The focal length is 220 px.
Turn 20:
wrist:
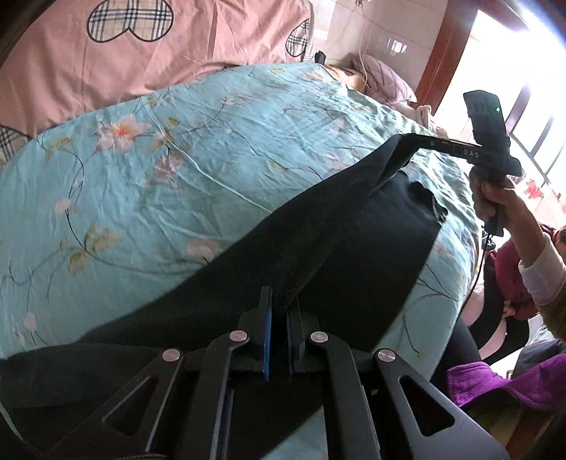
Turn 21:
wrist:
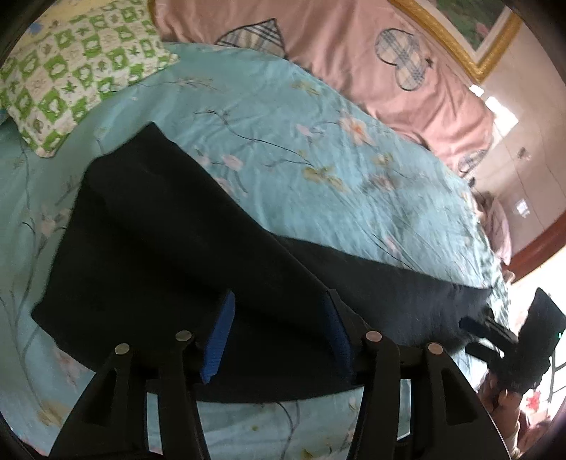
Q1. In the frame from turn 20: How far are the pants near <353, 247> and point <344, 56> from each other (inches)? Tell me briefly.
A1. Approximately 56.9 inches.

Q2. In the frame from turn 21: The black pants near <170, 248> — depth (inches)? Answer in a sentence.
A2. It's 6.1 inches away.

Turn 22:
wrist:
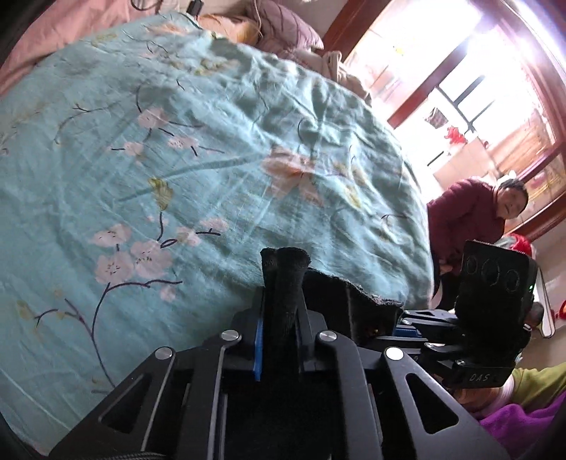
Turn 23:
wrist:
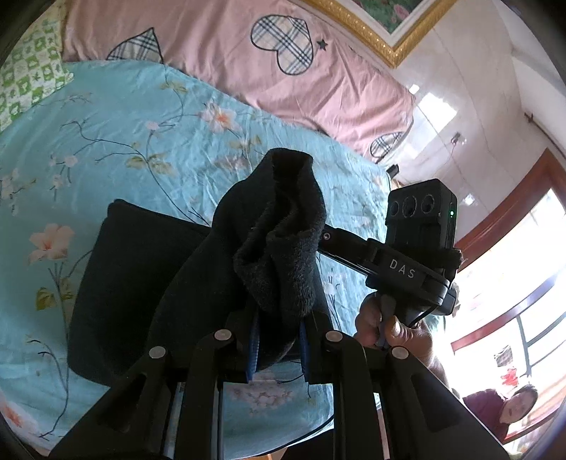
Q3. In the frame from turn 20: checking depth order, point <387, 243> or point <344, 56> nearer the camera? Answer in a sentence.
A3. Point <387, 243> is closer to the camera.

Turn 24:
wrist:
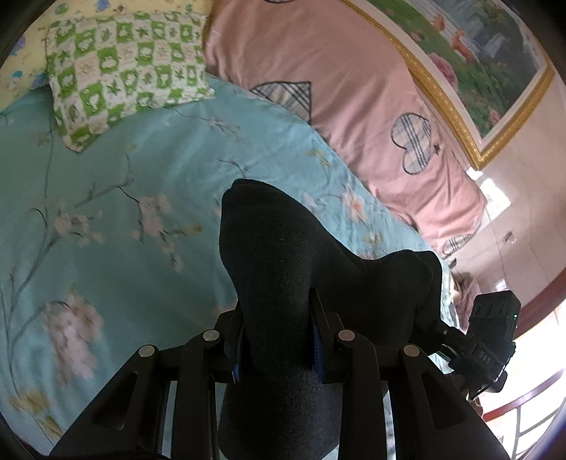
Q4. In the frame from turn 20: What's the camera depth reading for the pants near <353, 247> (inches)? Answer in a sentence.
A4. The camera is 8.6 inches from the pants near <353, 247>.

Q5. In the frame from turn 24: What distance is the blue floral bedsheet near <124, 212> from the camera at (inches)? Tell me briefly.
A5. 7.5 inches.

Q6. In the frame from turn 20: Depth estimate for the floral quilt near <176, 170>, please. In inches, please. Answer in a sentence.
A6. That's 10.4 inches.

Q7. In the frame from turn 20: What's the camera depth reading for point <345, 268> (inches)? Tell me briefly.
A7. 8.1 inches.

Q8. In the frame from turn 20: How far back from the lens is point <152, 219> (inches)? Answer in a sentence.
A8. Its depth is about 8.8 inches.

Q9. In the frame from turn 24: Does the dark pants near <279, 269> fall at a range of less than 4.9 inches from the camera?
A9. yes

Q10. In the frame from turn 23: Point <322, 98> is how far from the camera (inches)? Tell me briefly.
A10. 22.0 inches.

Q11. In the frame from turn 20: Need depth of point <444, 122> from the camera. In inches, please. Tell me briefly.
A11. Approximately 51.1 inches.

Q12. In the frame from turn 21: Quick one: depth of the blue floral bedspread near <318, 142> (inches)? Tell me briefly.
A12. 13.9 inches from the camera.

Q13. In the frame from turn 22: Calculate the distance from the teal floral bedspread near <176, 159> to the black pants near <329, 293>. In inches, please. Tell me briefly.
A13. Straight line: 5.8 inches.

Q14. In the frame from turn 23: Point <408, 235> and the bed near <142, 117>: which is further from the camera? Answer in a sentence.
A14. The bed near <142, 117> is further.

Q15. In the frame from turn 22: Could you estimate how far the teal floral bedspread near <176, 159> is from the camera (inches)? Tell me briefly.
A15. Somewhere near 6.0 inches.

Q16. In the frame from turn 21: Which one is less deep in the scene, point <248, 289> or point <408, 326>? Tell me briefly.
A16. Point <248, 289>, by the look of it.

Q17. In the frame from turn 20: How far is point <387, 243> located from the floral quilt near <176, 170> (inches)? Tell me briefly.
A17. Roughly 11.1 inches.

